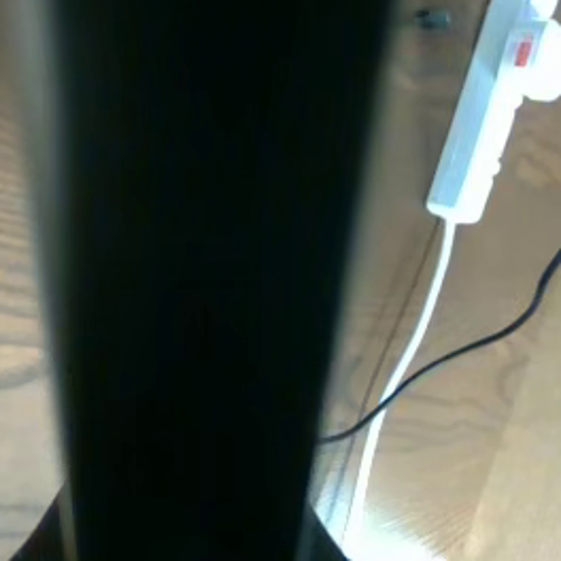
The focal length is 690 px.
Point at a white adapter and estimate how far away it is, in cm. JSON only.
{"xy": [521, 58], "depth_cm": 47.0}
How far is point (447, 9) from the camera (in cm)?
46.2
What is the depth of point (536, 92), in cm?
49.1
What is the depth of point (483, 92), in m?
0.498
